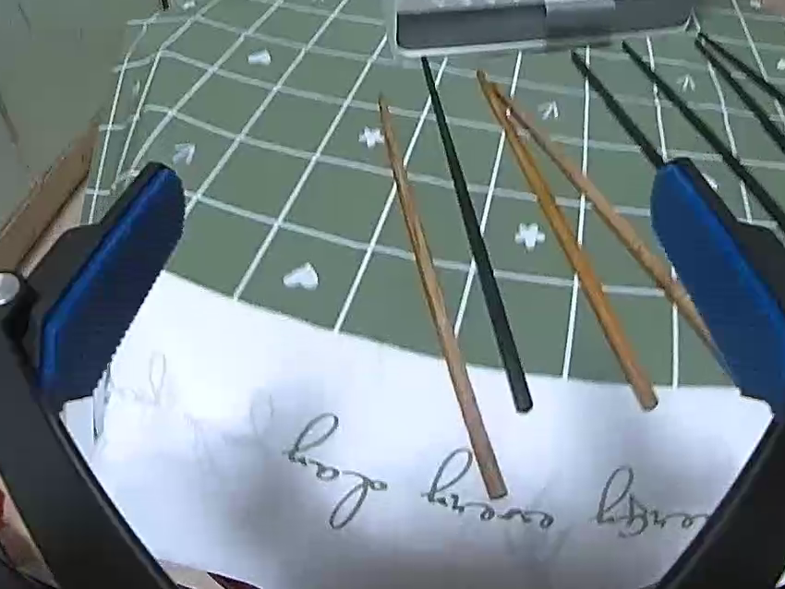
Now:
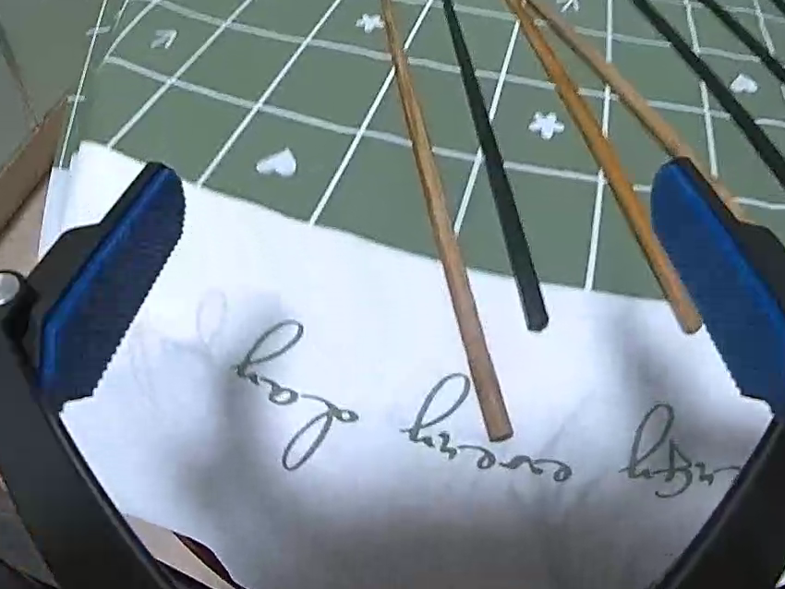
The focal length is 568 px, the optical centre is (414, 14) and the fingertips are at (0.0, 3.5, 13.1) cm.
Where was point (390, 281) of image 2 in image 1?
[404, 377]
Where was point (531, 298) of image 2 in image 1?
[518, 386]
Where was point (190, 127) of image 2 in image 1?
[220, 244]
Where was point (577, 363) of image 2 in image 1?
[556, 436]
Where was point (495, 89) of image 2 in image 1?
[484, 202]
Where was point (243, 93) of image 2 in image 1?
[263, 210]
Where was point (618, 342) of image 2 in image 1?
[589, 419]
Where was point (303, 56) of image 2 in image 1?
[313, 173]
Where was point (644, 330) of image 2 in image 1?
[610, 409]
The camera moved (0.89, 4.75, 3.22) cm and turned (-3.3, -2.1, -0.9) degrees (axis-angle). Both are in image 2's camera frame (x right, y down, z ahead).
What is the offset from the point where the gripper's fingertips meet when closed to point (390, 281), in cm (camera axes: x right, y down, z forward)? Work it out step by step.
Same point in image 1: (404, 377)
Lens distortion: too large to triangulate
Depth ≈ 17.0 cm
Right of the camera ≈ -0.8 cm
Down from the camera ≈ 8.7 cm
From the fingertips = (right, down, depth) - fingertips = (-0.8, 8.7, 17.0) - (0.0, 3.5, 13.1) = (-0.8, 5.2, 3.9) cm
Between the fingers? no
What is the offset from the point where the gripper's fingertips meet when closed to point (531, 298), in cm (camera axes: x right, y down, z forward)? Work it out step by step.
Same point in image 1: (518, 386)
Lens distortion: too large to triangulate
Depth ≈ 16.4 cm
Right of the camera ≈ 3.8 cm
Down from the camera ≈ 9.2 cm
From the fingertips = (right, down, depth) - fingertips = (3.8, 9.2, 16.4) - (0.0, 3.5, 13.1) = (3.8, 5.7, 3.3) cm
Between the fingers? no
